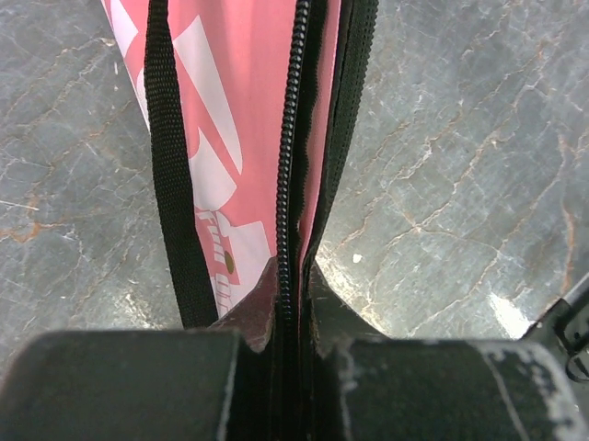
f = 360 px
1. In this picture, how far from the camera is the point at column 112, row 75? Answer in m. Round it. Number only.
0.23
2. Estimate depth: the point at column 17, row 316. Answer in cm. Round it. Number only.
22
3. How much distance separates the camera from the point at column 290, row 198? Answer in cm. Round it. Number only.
10
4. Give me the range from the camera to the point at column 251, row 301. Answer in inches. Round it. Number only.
4
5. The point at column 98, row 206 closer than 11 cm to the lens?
No
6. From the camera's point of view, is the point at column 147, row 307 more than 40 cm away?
No
